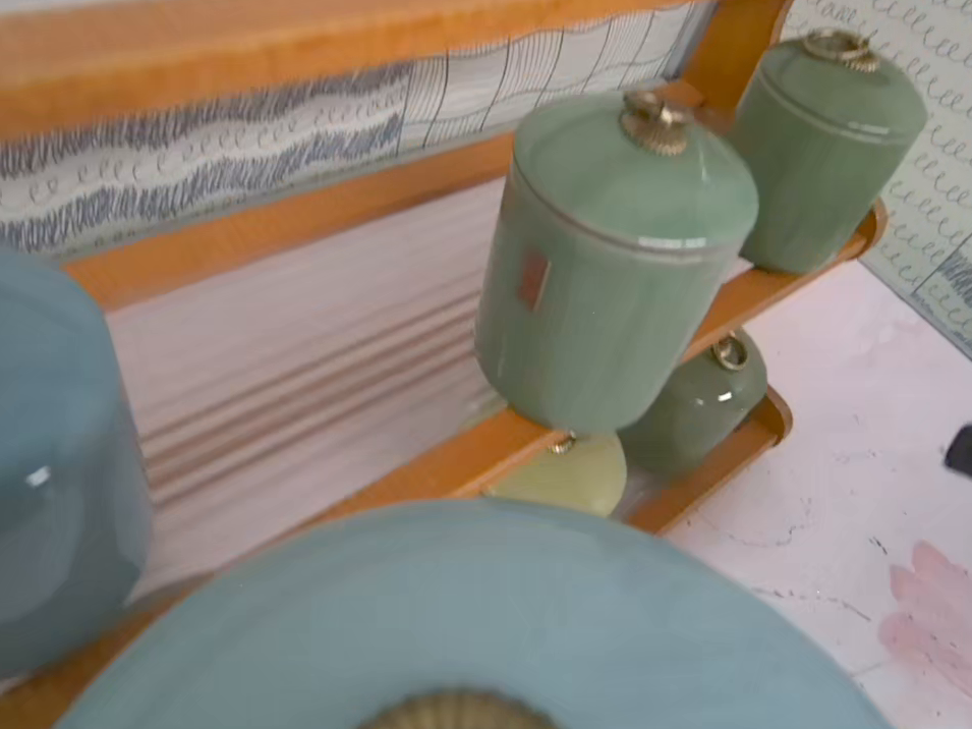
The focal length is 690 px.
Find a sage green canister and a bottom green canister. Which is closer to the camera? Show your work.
Sage green canister: at (627, 198), depth ≈ 19.7 cm
Bottom green canister: at (715, 388), depth ≈ 37.6 cm
Depths: 19.7 < 37.6
Closer to the camera: sage green canister
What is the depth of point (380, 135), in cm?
57.3
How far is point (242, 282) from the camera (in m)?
0.269
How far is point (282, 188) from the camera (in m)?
0.544
